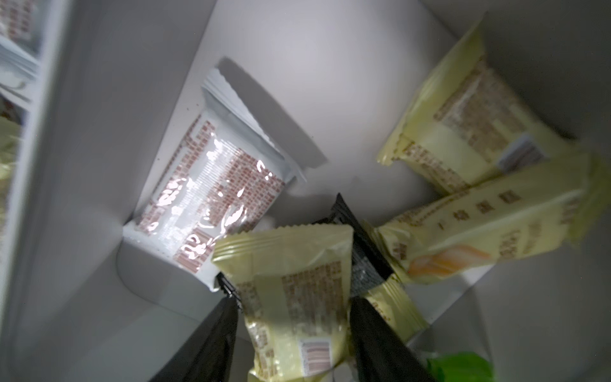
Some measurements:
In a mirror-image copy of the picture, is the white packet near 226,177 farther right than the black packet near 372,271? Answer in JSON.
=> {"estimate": "yes"}
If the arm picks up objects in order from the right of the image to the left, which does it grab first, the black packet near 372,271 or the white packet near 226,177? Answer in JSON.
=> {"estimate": "the black packet"}
